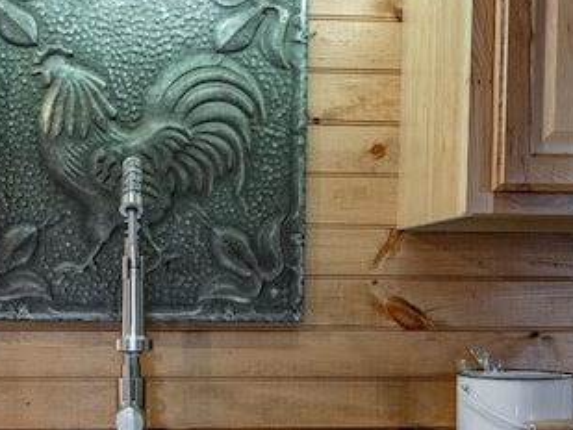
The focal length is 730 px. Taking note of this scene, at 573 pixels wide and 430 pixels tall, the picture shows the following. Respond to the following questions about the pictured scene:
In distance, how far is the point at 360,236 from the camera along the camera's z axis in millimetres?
1369

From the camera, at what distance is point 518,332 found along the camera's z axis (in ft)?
4.59

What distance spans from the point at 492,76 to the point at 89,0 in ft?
2.23

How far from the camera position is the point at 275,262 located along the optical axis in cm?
132

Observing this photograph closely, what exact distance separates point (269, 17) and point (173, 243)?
439mm

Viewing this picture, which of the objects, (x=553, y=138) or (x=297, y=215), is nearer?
(x=553, y=138)

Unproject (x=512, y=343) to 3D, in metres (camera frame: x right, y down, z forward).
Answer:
(0.41, 0.24, 1.40)

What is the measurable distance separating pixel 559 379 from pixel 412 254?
32 cm

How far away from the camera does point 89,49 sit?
127 centimetres

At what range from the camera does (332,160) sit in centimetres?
137

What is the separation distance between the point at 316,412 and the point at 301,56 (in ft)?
2.12

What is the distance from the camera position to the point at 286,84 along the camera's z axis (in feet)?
4.43

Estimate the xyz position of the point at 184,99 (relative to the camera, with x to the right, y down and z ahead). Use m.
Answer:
(-0.18, -0.20, 1.30)

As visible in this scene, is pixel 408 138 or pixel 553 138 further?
pixel 408 138

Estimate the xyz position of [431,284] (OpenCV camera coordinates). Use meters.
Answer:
(0.26, 0.13, 1.38)

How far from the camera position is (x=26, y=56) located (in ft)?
4.11

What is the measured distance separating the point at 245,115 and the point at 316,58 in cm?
17

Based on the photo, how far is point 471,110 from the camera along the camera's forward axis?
1.11m

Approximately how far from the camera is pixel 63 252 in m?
1.24

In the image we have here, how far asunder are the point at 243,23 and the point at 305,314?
53 centimetres

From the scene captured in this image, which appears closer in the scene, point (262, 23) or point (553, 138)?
point (553, 138)
